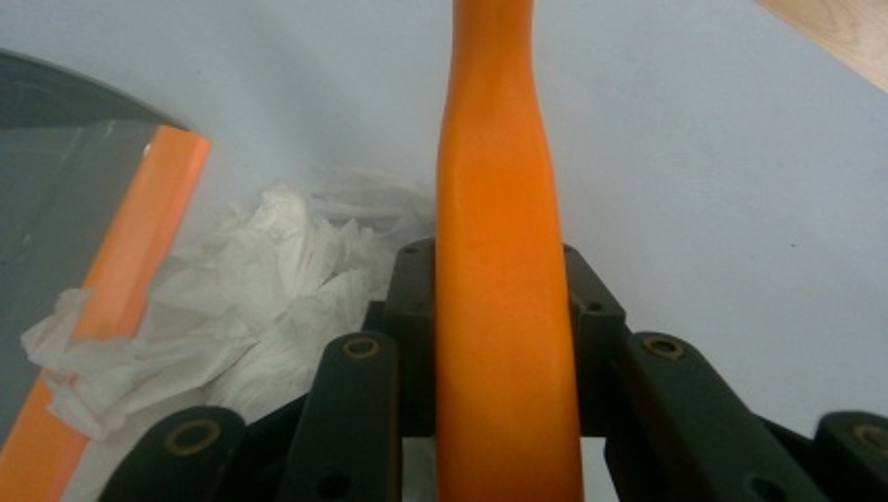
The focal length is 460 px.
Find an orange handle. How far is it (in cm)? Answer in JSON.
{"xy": [507, 383], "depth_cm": 7.2}
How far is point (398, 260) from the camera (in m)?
0.10
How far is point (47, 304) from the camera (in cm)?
13.9
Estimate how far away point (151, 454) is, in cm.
5.5
